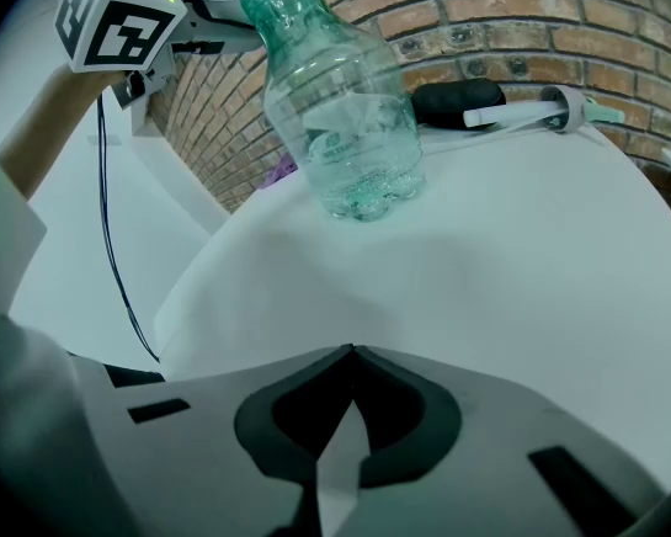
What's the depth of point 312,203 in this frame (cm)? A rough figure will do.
27
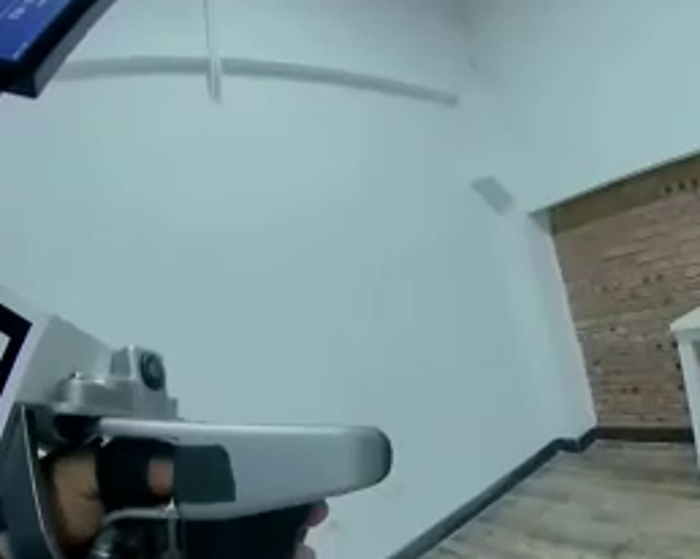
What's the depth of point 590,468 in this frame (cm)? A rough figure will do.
166
